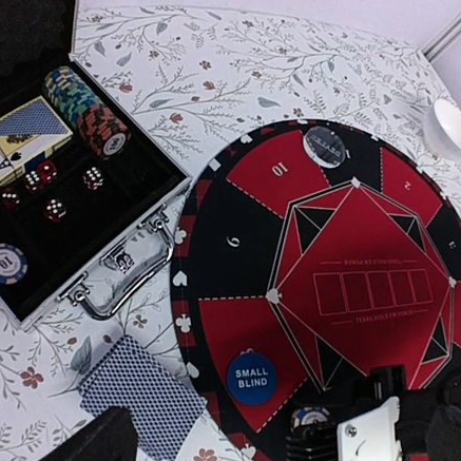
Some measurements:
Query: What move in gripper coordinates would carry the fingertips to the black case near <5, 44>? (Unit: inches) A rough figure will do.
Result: 10 in to the left / 6 in up / 8 in forward
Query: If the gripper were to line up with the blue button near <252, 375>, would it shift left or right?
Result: Left
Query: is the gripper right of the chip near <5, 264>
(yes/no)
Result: Yes
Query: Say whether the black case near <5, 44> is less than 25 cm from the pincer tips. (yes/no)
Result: No
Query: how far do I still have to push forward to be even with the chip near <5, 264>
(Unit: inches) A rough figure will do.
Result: 6 in
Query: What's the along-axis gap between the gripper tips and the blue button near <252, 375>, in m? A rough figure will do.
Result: 0.17 m
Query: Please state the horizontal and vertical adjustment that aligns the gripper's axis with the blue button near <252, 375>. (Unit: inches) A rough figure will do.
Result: 1 in to the left / 6 in down
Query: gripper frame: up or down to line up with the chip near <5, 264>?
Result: Down
